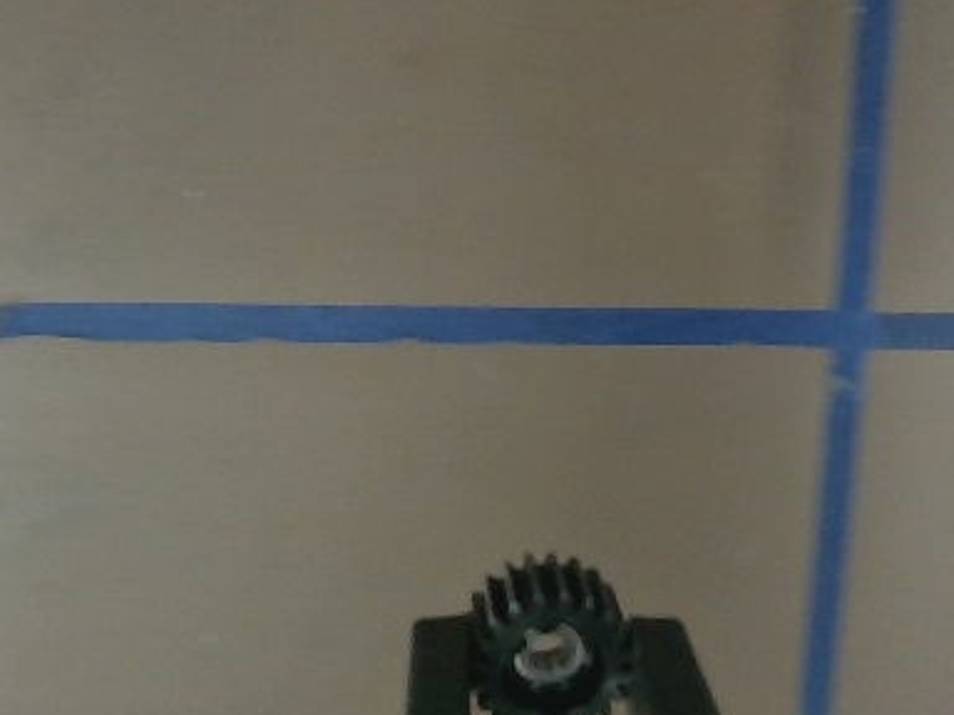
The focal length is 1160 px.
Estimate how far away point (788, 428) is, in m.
0.307
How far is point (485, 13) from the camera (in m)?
0.275
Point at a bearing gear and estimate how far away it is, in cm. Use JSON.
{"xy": [552, 654], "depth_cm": 15.1}
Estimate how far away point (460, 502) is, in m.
0.306
